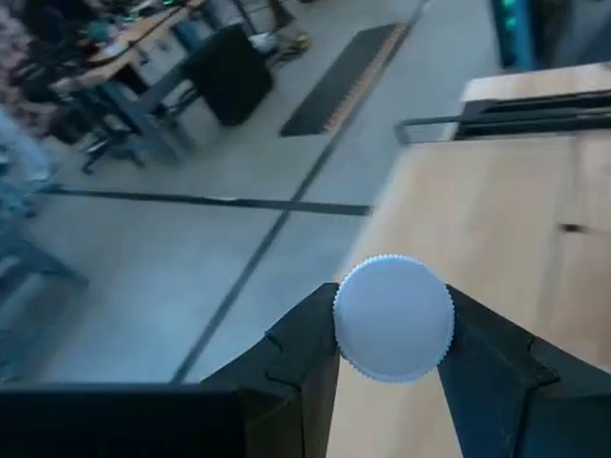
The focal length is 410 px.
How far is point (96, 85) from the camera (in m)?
2.91
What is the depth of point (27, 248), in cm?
238.9
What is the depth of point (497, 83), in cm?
78.2
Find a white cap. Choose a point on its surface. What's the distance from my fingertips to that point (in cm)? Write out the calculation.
Where the fingertips would meet: pixel (393, 304), depth: about 11.0 cm
White cap: pixel (393, 307), depth: about 8.7 cm
Ahead = object depth - fingertip depth = 8.7 - 11.0 = -2.3 cm
Right of the fingertips: about -0.2 cm
Down from the fingertips: about -0.3 cm
Total distance = sqrt(ahead^2 + right^2 + down^2) = sqrt((-2.3)^2 + (-0.2)^2 + (-0.3)^2) = 2.3 cm
